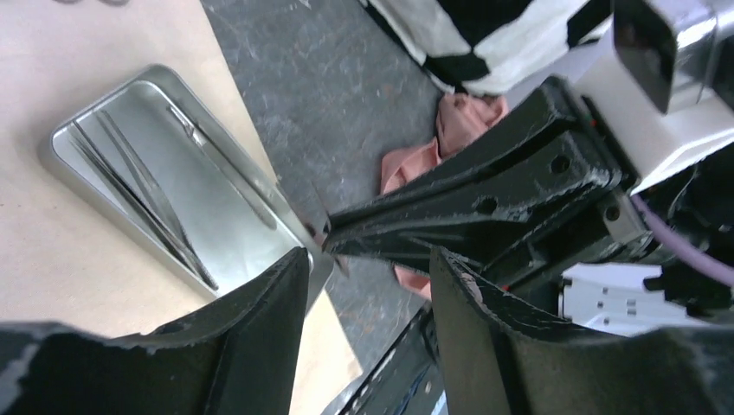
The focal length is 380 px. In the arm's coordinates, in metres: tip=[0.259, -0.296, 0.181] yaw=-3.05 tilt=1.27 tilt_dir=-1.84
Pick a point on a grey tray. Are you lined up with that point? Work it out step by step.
Grey tray: pixel (243, 226)
Going straight down, the gripper lands at: (188, 272)
Error right in the picture: about 0.041 m
Error up in the picture: about 0.036 m
Picture right, in the arm's axes = (cos(yaw), sin(yaw)) = (cos(-3.05), sin(-3.05)) = (-0.996, -0.091)
Picture up, in the arm's axes = (-sin(yaw), cos(yaw)) = (0.091, -0.996)
Move = error right * picture right + error up * picture up = 0.041 * (-0.996, -0.091) + 0.036 * (0.091, -0.996) = (-0.038, -0.040) m
Target = tip + move = (0.259, -0.296) + (-0.038, -0.040) = (0.221, -0.336) m
Length of the move = sqrt((-0.038)^2 + (-0.040)^2) = 0.055 m
Lined up (within 0.02 m)? 0.055 >= 0.02, so no
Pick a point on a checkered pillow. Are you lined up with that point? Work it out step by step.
Checkered pillow: pixel (480, 42)
Going straight down, the gripper lands at: (188, 272)
Error right in the picture: about 0.271 m
Error up in the picture: about 0.278 m
Picture right, in the arm's axes = (cos(yaw), sin(yaw)) = (cos(-3.05), sin(-3.05)) = (-0.996, -0.091)
Picture up, in the arm's axes = (-sin(yaw), cos(yaw)) = (0.091, -0.996)
Move = error right * picture right + error up * picture up = 0.271 * (-0.996, -0.091) + 0.278 * (0.091, -0.996) = (-0.245, -0.302) m
Target = tip + move = (0.259, -0.296) + (-0.245, -0.302) = (0.014, -0.598) m
Length of the move = sqrt((-0.245)^2 + (-0.302)^2) = 0.389 m
Lined up (within 0.02 m)? 0.389 >= 0.02, so no
